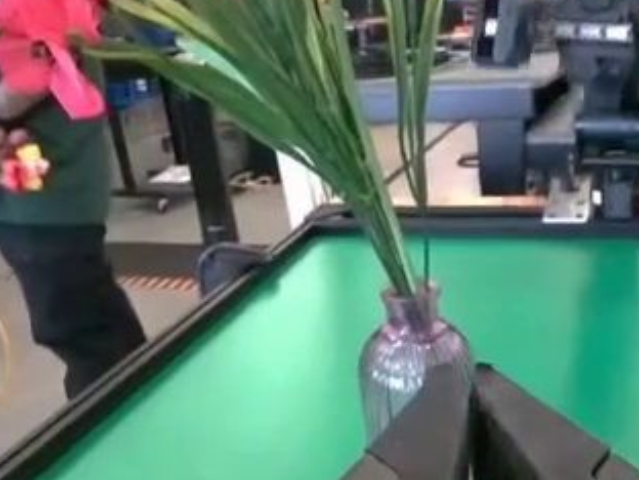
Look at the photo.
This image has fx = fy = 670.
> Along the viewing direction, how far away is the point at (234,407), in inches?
19.3 in
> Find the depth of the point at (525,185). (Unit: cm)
103.4 cm
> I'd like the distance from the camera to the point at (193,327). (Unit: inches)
23.9 in
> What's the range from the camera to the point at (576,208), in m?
0.745 m
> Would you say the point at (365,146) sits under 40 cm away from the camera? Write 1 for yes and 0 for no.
1
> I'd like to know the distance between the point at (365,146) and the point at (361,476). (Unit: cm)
21.8 cm
